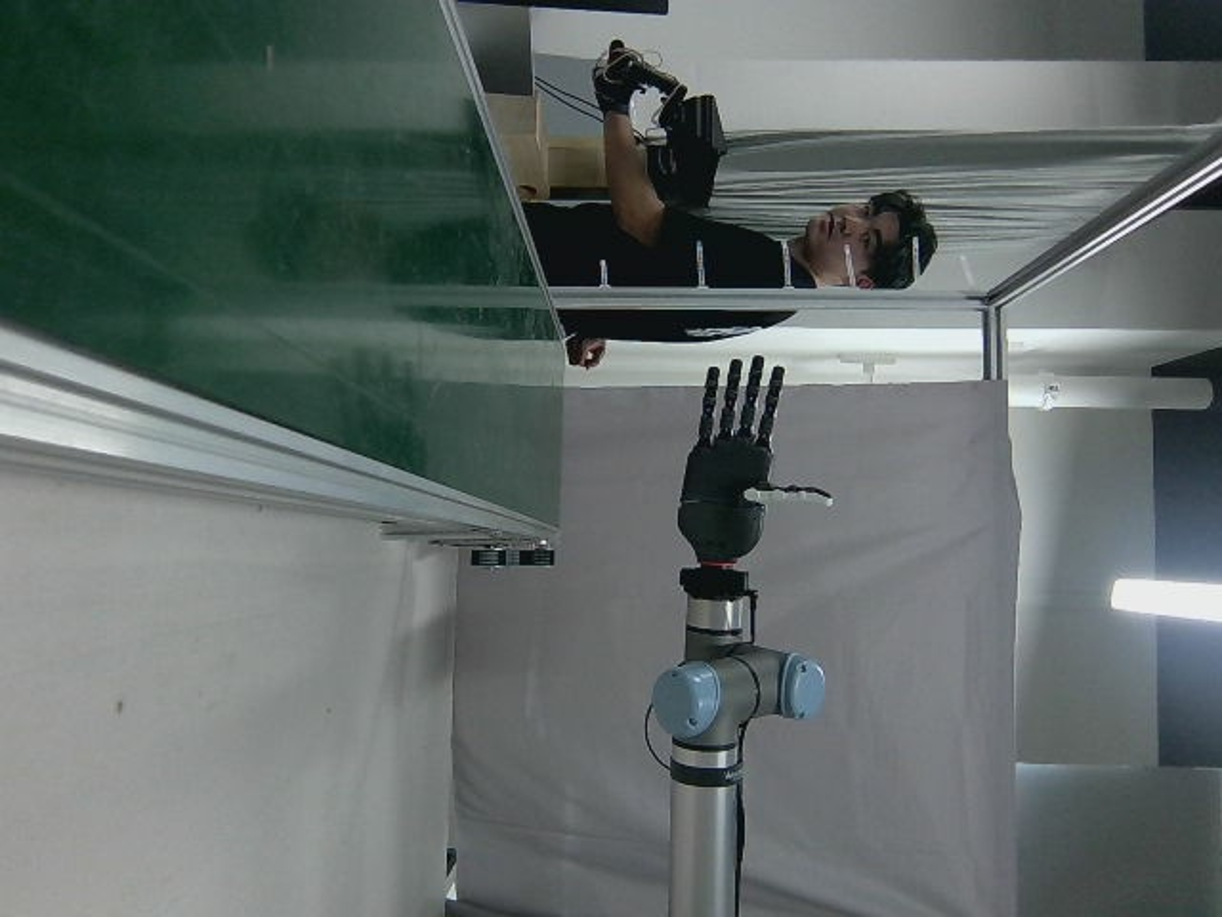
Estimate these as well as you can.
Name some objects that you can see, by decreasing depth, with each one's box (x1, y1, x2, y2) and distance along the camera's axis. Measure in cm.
- grey curtain: [708, 124, 1218, 252]; 255.9 cm
- grey curtain: [453, 382, 1018, 917]; 142.5 cm
- black motion capture glove: [678, 355, 785, 564]; 113.3 cm

